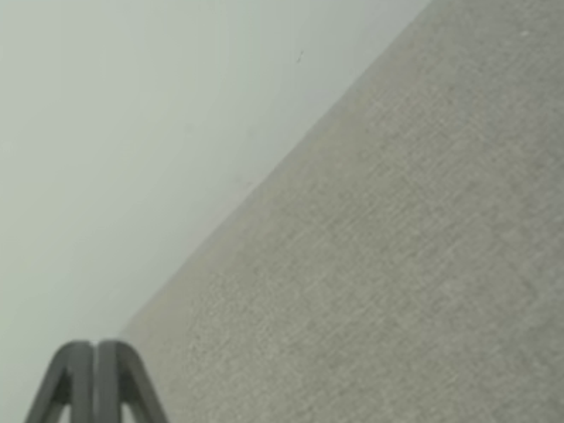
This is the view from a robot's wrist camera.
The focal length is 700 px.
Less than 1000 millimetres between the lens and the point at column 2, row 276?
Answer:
yep
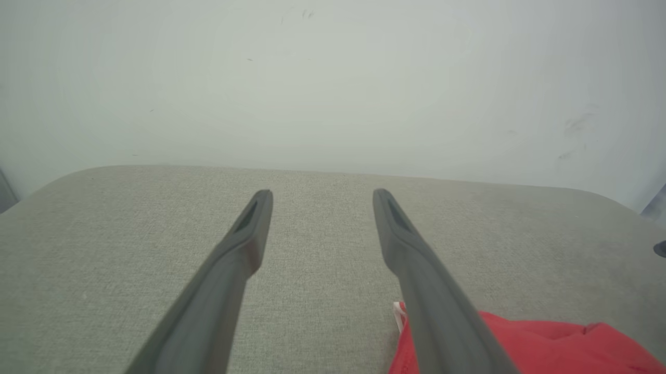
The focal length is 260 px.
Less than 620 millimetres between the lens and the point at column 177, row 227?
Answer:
yep
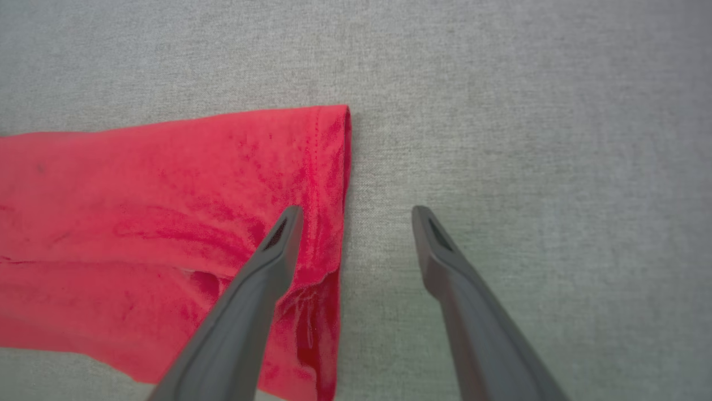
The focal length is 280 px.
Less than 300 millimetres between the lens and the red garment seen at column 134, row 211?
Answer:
yep
